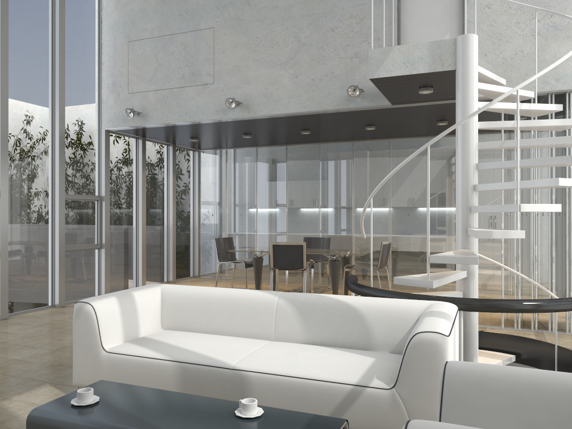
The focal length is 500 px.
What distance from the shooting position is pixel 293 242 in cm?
727

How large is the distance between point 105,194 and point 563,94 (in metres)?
6.55

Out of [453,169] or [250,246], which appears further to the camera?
[250,246]

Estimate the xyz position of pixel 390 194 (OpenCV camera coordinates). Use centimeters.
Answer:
(189, -36, 895)

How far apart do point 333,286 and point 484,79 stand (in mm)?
3716

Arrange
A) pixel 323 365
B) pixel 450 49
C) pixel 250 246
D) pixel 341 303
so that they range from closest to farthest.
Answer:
pixel 323 365
pixel 341 303
pixel 450 49
pixel 250 246

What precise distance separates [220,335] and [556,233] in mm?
4357

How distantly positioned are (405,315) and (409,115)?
413 cm

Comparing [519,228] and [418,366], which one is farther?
[519,228]

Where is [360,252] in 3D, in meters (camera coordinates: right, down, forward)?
(1.15, 0.59, 7.61)

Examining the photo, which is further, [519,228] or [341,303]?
[519,228]

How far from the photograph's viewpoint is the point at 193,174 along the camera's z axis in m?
10.5

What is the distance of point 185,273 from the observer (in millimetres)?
10214

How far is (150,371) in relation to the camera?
3.30 metres

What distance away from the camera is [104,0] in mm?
7917

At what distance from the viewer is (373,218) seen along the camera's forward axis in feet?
29.7

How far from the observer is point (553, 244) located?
5541 millimetres

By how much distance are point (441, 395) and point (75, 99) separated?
7.12m

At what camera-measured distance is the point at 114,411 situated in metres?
2.33

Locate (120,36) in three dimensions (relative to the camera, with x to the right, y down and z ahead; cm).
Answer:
(-260, -281, 779)

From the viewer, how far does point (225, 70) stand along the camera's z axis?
7.08 metres

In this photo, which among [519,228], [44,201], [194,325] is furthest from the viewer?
[44,201]

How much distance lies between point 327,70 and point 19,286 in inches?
196
